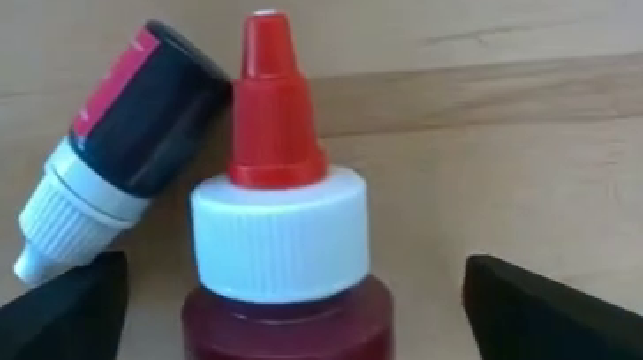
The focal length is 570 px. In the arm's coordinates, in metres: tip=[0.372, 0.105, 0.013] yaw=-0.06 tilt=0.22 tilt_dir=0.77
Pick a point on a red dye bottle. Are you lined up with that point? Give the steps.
Red dye bottle: pixel (287, 330)
Where the gripper would land: (298, 276)
Error right in the image ~ -0.008 m
Error up in the image ~ 0.003 m
Image right, in the arm's axes = (cos(yaw), sin(yaw)) = (cos(-0.06), sin(-0.06)) = (0.998, -0.060)
Image up, in the arm's axes = (-sin(yaw), cos(yaw)) = (0.060, 0.998)
Move = error right * image right + error up * image up = -0.008 * (0.998, -0.060) + 0.003 * (0.060, 0.998) = (-0.008, 0.003) m
Target = tip + move = (0.372, 0.105) + (-0.008, 0.003) = (0.364, 0.108) m
Distance to move = sqrt((-0.008)**2 + 0.003**2) = 0.009 m
Lined up (within 0.02 m)? 0.009 < 0.02, so yes
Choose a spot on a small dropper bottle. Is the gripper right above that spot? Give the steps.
Small dropper bottle: pixel (128, 135)
Where the gripper would land: (298, 276)
Error right in the image ~ -0.030 m
Error up in the image ~ 0.029 m
Image right, in the arm's axes = (cos(yaw), sin(yaw)) = (cos(-0.06), sin(-0.06)) = (0.998, -0.060)
Image up, in the arm's axes = (-sin(yaw), cos(yaw)) = (0.060, 0.998)
Move = error right * image right + error up * image up = -0.030 * (0.998, -0.060) + 0.029 * (0.060, 0.998) = (-0.028, 0.031) m
Target = tip + move = (0.372, 0.105) + (-0.028, 0.031) = (0.344, 0.136) m
Distance to move = sqrt((-0.028)**2 + 0.031**2) = 0.042 m
Lined up (within 0.02 m)? 0.042 >= 0.02, so no
